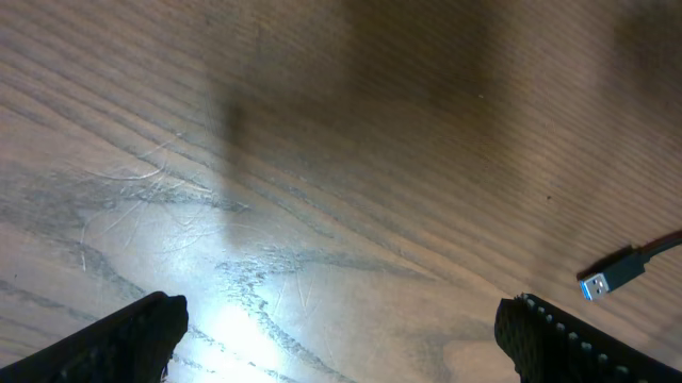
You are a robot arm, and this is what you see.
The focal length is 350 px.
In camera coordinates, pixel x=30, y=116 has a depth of 14.4 centimeters.
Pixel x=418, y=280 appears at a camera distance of 18.8 centimeters.
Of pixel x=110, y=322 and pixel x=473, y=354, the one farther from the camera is pixel x=473, y=354.
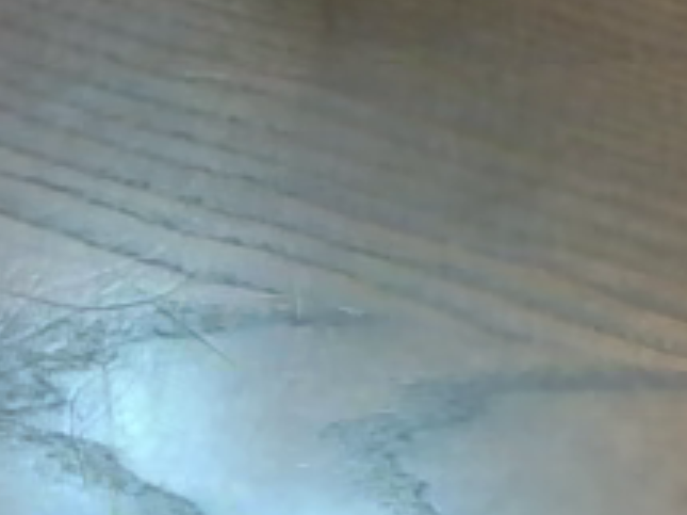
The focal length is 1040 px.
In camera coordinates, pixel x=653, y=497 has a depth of 28.5 centimeters.
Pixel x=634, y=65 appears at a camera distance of 25.8 centimeters.
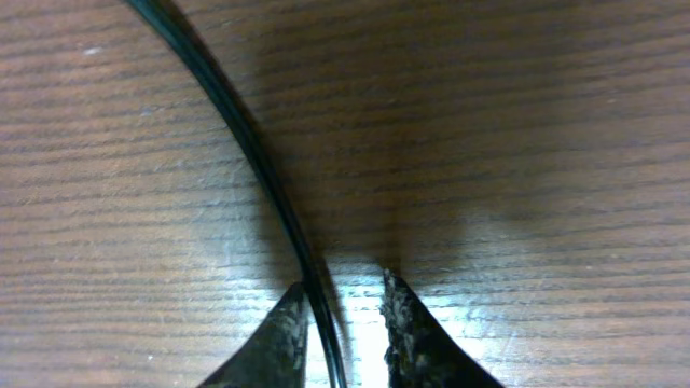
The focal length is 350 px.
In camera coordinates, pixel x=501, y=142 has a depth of 7.9 centimeters.
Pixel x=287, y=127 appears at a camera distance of 8.3 centimeters.
